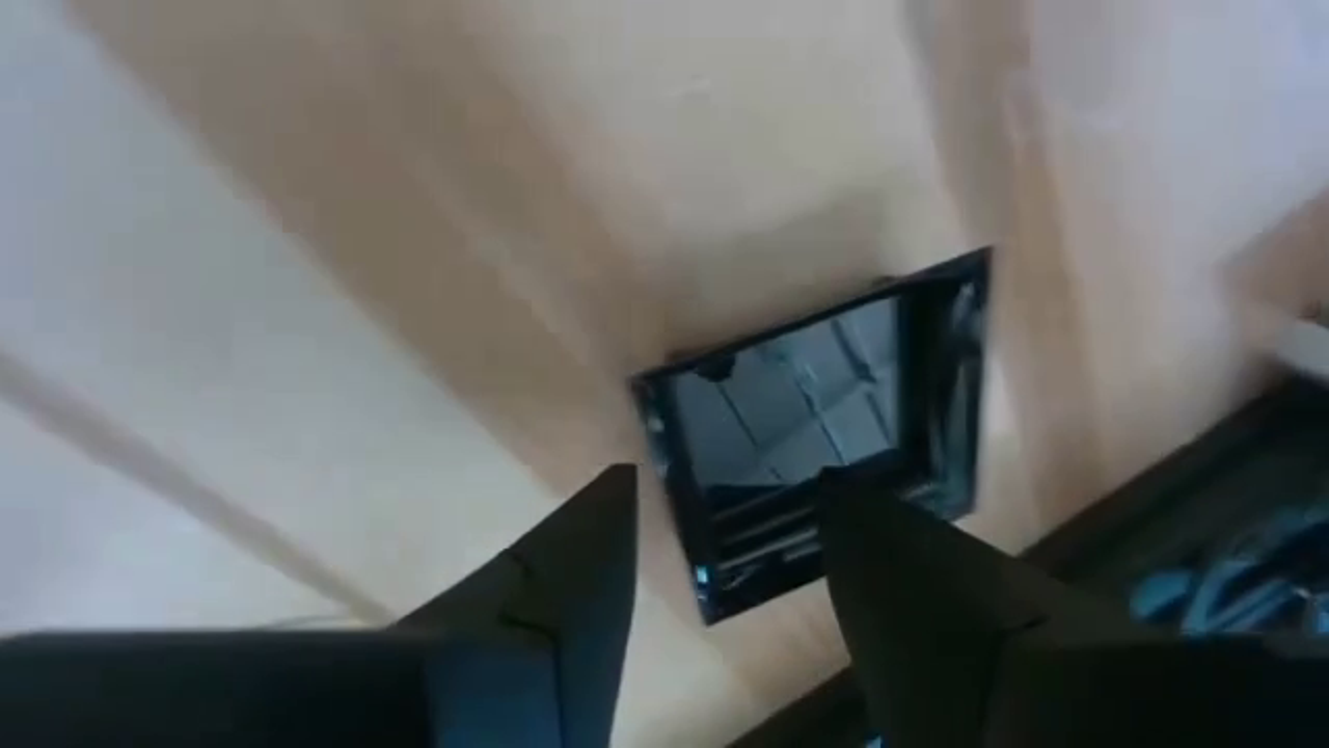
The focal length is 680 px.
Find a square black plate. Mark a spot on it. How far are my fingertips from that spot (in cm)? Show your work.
Where the fingertips would meet: pixel (730, 493), depth ≈ 10.9 cm
Square black plate: pixel (821, 426), depth ≈ 13.5 cm
Ahead = object depth - fingertip depth = 13.5 - 10.9 = 2.6 cm
Right of the fingertips ≈ 2.1 cm
Down from the fingertips ≈ -0.9 cm
Distance = √(ahead² + right² + down²) = √(2.6² + 2.1² + (-0.9)²) = 3.5 cm
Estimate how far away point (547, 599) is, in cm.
6.4
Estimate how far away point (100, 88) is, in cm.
7.8
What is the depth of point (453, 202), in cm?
9.6
